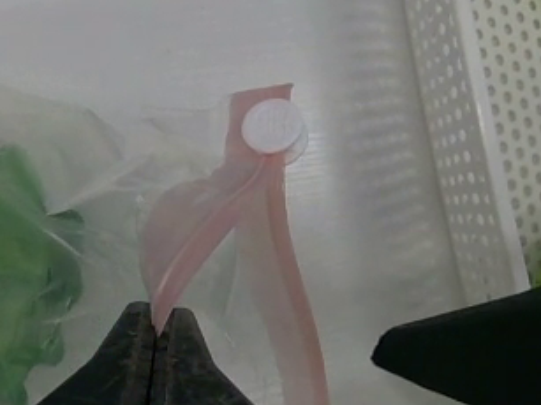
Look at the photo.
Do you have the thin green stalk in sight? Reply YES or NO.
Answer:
NO
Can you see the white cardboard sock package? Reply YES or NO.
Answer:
NO
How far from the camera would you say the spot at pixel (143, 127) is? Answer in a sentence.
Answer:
I'd estimate 37.4 cm.
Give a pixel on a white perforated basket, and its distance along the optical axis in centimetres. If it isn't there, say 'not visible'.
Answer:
(448, 92), 37.7 cm
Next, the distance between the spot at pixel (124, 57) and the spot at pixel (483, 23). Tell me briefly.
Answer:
approx 22.3 cm
